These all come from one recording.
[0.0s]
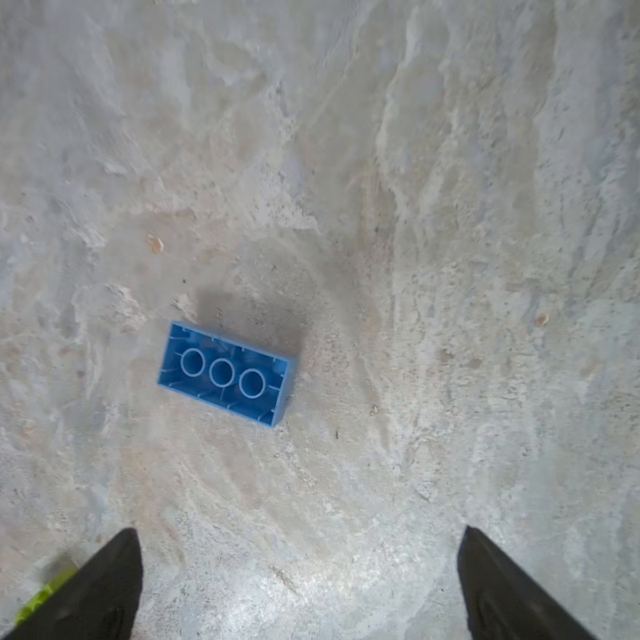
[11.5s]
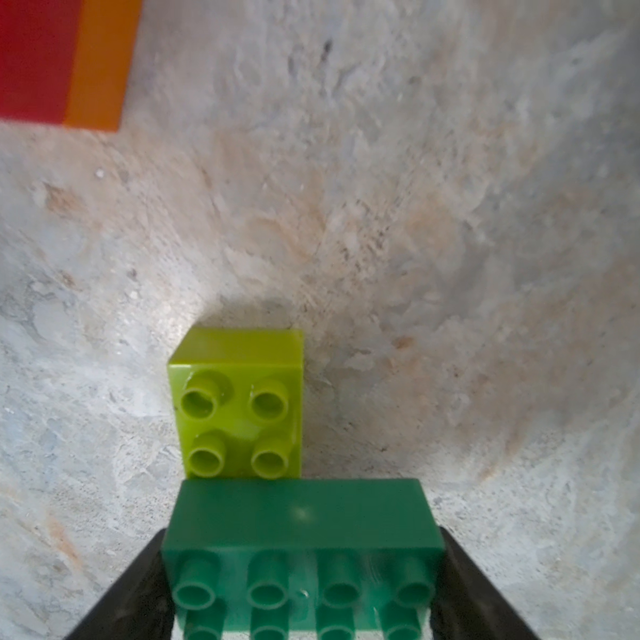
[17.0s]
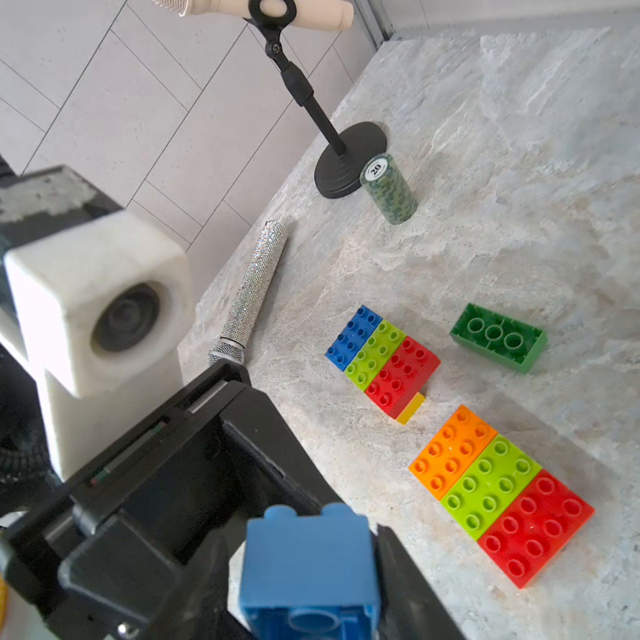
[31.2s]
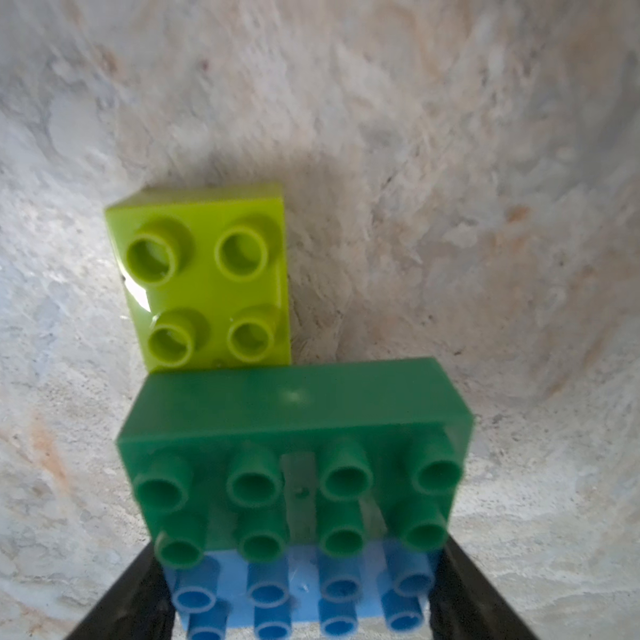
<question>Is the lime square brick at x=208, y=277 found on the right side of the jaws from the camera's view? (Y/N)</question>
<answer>N</answer>
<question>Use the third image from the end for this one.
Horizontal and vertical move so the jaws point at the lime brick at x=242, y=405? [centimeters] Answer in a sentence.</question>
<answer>To line the gripper up with the lime brick at x=242, y=405, it should move 1.3cm to the left and 3.7cm up.</answer>
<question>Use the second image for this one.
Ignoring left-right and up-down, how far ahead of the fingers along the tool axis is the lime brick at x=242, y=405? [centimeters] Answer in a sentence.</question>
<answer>For the fingertips to be even with the lime brick at x=242, y=405, the arm must advance 0.6cm.</answer>
